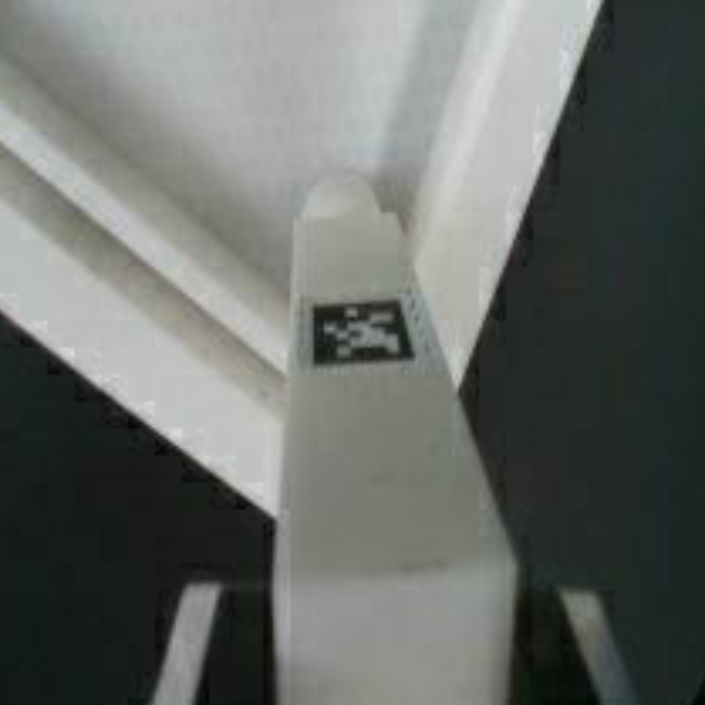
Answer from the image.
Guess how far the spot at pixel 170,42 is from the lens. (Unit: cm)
approximately 18.2 cm
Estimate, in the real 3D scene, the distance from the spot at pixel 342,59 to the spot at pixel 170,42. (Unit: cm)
approximately 5.9 cm
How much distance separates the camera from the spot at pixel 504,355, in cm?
approximately 21.6 cm
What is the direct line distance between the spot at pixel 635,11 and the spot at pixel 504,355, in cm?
approximately 8.4 cm
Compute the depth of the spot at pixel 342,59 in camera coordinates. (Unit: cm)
approximately 18.7 cm
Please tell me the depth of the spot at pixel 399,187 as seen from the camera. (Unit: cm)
approximately 19.7 cm
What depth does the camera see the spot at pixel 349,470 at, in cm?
approximately 7.8 cm
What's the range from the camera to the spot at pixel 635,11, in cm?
approximately 19.1 cm
